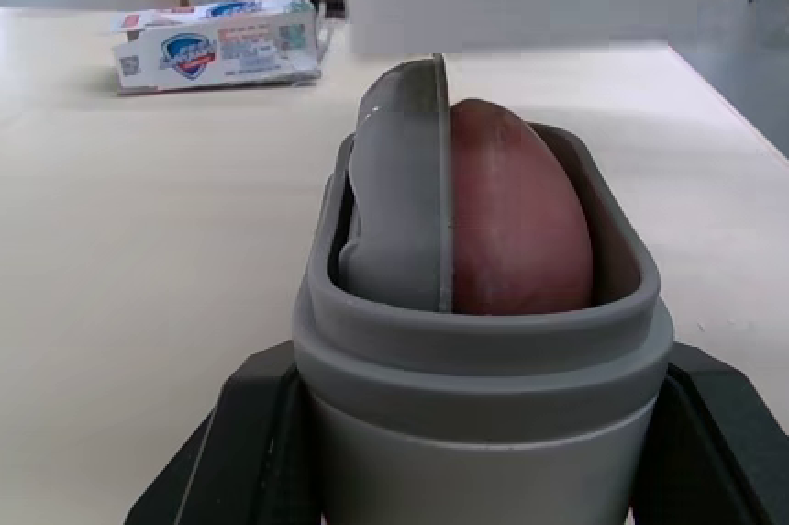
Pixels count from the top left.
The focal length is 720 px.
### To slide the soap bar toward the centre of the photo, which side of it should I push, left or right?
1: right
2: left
1

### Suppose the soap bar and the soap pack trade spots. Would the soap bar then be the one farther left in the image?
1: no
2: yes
2

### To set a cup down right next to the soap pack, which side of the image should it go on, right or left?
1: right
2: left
2

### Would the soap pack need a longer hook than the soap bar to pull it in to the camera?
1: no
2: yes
2

